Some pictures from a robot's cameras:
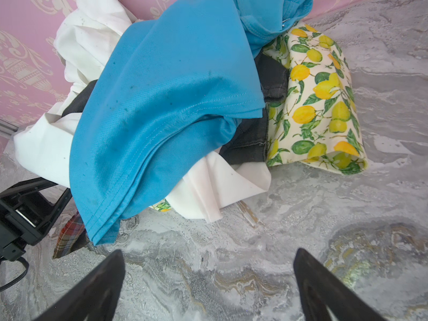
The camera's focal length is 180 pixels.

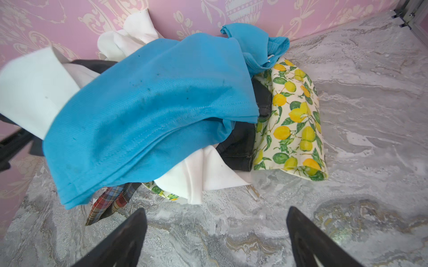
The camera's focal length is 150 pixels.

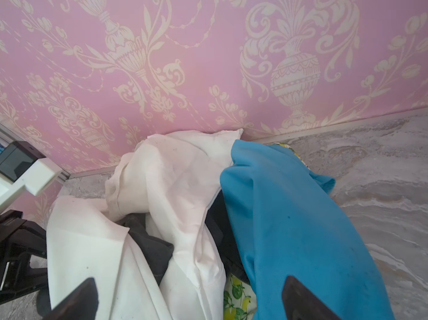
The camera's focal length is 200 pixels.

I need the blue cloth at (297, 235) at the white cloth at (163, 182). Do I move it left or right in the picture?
left
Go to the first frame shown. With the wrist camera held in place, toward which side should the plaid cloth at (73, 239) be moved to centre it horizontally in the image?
right
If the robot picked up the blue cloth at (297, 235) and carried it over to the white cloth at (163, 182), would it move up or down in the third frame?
up
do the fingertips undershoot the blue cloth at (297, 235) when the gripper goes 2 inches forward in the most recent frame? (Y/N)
Y.
